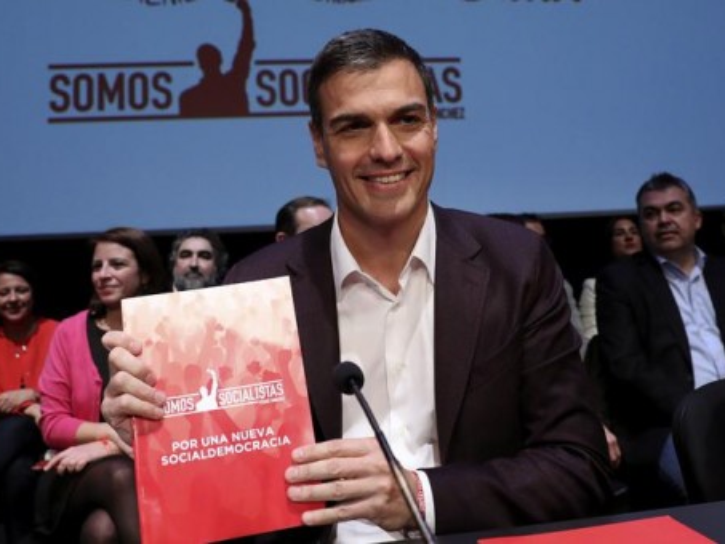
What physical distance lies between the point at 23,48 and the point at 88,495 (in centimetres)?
287

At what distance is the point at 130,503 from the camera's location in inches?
98.5

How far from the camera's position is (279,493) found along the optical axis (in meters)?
1.07

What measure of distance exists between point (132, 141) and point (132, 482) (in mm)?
2509

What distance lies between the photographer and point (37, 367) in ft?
14.5

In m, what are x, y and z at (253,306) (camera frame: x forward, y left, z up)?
(1.11, 0.15, -0.05)

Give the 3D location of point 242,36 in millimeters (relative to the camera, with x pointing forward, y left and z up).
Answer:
(4560, 670, 1326)

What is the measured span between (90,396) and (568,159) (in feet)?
9.66

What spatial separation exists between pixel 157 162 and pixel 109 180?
0.91 feet

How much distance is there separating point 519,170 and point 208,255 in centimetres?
185

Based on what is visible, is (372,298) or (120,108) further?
(120,108)

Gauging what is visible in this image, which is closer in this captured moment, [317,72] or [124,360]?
[124,360]

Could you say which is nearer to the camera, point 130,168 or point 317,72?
point 317,72

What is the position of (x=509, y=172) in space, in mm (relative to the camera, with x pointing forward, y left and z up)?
(4651, -866, 589)

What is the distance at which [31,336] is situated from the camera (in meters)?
4.51

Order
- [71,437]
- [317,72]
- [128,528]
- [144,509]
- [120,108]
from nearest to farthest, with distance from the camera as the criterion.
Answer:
[144,509]
[317,72]
[128,528]
[71,437]
[120,108]

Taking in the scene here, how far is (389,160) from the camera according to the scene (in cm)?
147

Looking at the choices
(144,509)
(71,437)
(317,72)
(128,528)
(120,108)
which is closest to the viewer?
(144,509)

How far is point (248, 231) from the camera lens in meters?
4.59

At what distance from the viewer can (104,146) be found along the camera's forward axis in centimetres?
456

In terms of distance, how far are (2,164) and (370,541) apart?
389 cm

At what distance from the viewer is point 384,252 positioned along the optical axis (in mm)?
1597

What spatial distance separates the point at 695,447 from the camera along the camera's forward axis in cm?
151
